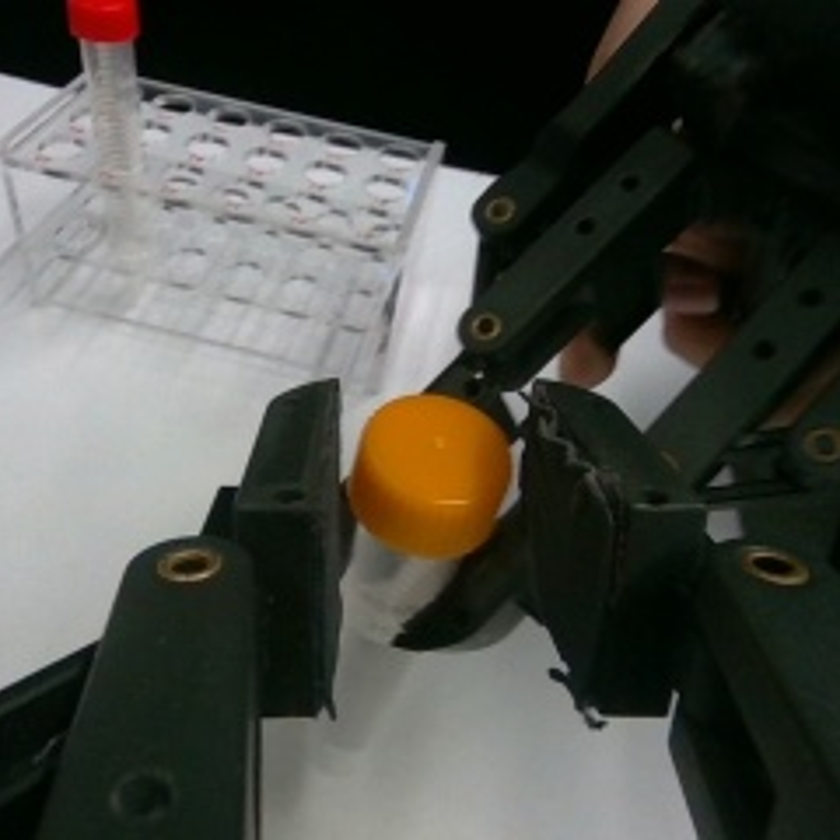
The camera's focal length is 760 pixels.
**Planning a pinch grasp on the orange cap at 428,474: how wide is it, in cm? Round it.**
approximately 2 cm

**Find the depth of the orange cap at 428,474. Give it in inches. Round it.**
approximately 4 in

